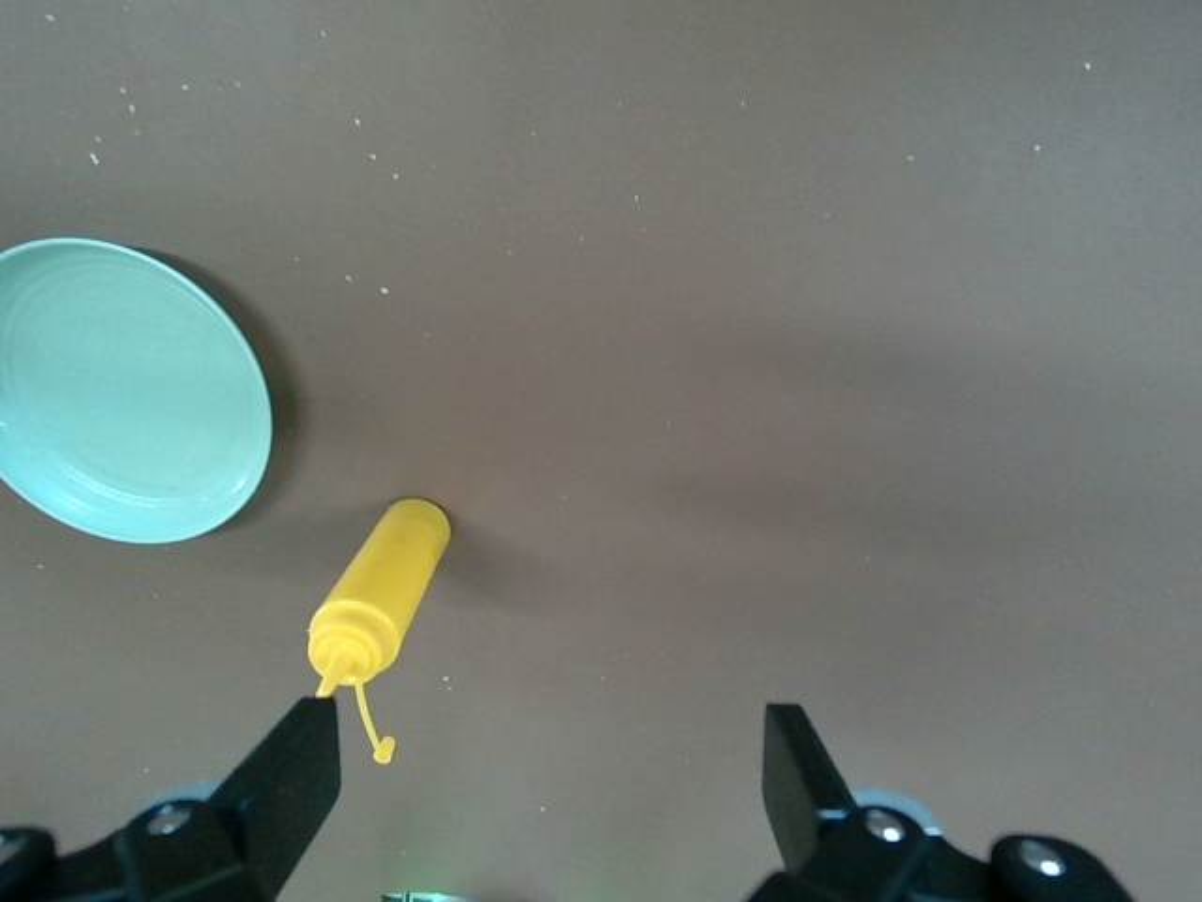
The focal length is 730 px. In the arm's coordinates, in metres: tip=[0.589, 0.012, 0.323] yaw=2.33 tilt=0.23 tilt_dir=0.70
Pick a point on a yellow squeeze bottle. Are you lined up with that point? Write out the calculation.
Yellow squeeze bottle: at (380, 592)
Going straight down, the gripper lands at: (589, 375)
Offset right in the picture ≈ -0.111 m
Offset up in the picture ≈ -0.091 m
Picture right, in the arm's axes = (cos(yaw), sin(yaw)) = (cos(2.33), sin(2.33)) = (-0.688, 0.725)
Picture up, in the arm's axes = (-sin(yaw), cos(yaw)) = (-0.725, -0.688)
Move = offset right × picture right + offset up × picture up = -0.111 × (-0.688, 0.725) + (-0.091) × (-0.725, -0.688) = (0.142, -0.018) m
New position = tip + move = (0.589, 0.012) + (0.142, -0.018) = (0.731, -0.006) m
Distance to move = √(0.142² + (-0.018)²) = 0.143 m
Lined up (within 0.02 m)? 0.143 ≥ 0.02, so no
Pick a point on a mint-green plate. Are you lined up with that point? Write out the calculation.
Mint-green plate: at (123, 386)
Going straight down, the gripper lands at: (589, 375)
Offset right in the picture ≈ -0.304 m
Offset up in the picture ≈ -0.004 m
Picture right, in the arm's axes = (cos(yaw), sin(yaw)) = (cos(2.33), sin(2.33)) = (-0.688, 0.725)
Picture up, in the arm's axes = (-sin(yaw), cos(yaw)) = (-0.725, -0.688)
Move = offset right × picture right + offset up × picture up = -0.304 × (-0.688, 0.725) + (-0.004) × (-0.725, -0.688) = (0.212, -0.218) m
New position = tip + move = (0.589, 0.012) + (0.212, -0.218) = (0.801, -0.206) m
Distance to move = √(0.212² + (-0.218)²) = 0.304 m
Lined up (within 0.02 m)? 0.304 ≥ 0.02, so no
